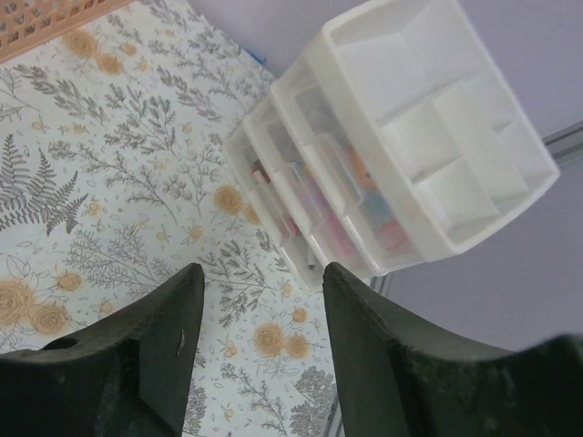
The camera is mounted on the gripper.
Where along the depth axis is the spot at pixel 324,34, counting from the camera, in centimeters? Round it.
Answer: 34cm
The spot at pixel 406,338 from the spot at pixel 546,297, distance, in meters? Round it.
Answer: 0.45m
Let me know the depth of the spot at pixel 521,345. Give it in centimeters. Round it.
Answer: 43cm
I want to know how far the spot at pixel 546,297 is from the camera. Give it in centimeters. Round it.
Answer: 45cm
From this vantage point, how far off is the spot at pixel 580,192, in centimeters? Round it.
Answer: 49cm
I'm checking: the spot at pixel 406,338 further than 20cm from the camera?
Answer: No
